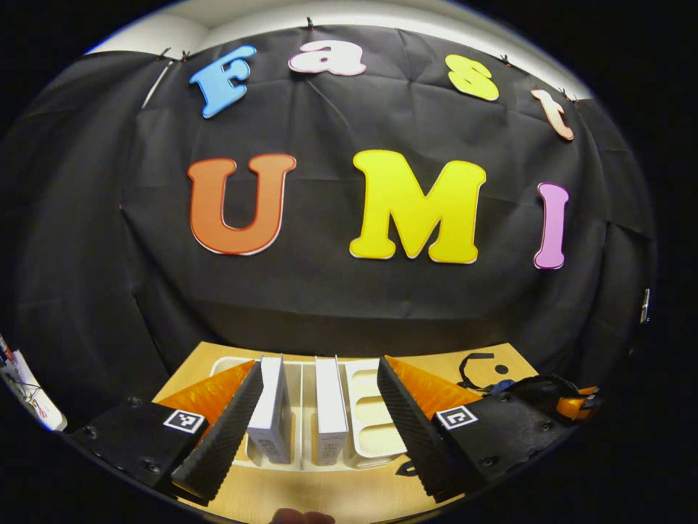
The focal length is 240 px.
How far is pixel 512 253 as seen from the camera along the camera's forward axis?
0.530 metres

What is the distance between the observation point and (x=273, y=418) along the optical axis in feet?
0.590

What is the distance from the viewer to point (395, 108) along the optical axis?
17.52 inches

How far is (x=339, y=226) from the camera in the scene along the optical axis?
50.7cm

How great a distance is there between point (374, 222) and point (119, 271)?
0.711 meters

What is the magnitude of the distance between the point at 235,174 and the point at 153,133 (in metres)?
0.325

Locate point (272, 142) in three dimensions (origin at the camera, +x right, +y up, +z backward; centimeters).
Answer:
(-16.8, 31.9, -44.9)

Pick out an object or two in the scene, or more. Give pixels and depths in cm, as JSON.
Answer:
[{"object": "rack", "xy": [371, 418], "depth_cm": 26.2}]

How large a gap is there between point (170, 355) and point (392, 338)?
782mm

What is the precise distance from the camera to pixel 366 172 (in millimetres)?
475

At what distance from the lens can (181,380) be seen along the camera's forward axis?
0.374 meters

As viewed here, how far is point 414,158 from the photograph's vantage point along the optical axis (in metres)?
0.473

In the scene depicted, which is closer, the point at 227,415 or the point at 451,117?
the point at 227,415

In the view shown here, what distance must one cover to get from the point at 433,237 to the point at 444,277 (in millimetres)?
121

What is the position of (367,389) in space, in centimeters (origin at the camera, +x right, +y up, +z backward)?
(3.6, -22.5, -31.0)

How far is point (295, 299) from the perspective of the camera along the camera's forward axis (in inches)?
21.36

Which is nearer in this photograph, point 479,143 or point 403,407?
point 403,407
